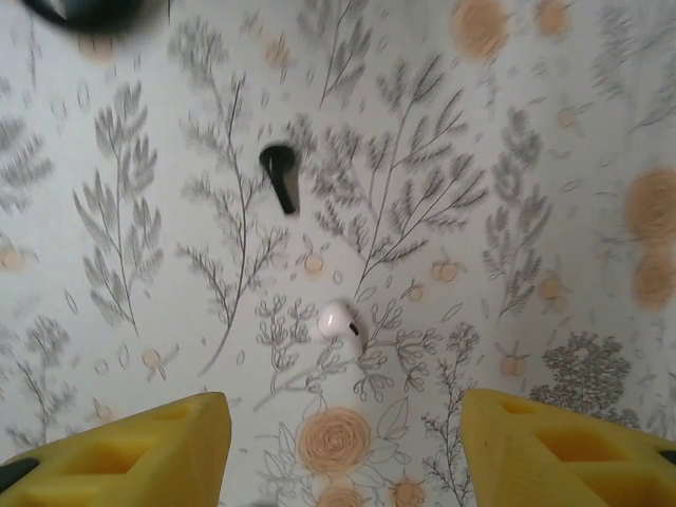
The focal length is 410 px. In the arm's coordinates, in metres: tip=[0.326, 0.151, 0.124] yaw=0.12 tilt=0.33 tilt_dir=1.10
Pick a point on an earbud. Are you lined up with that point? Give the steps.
Earbud: at (340, 320)
Going straight down, the gripper lands at: (299, 289)
Offset right in the image ≈ 0.019 m
Offset up in the image ≈ -0.016 m
Image right, in the arm's axes = (cos(yaw), sin(yaw)) = (cos(0.12), sin(0.12)) = (0.993, 0.120)
Image up, in the arm's axes = (-sin(yaw), cos(yaw)) = (-0.120, 0.993)
Move = offset right × image right + offset up × image up = 0.019 × (0.993, 0.120) + (-0.016) × (-0.120, 0.993) = (0.021, -0.014) m
New position = tip + move = (0.326, 0.151) + (0.021, -0.014) = (0.347, 0.137) m
Length of the move = √(0.021² + (-0.014)²) = 0.025 m
Lined up (within 0.02 m)? 0.025 ≥ 0.02, so no
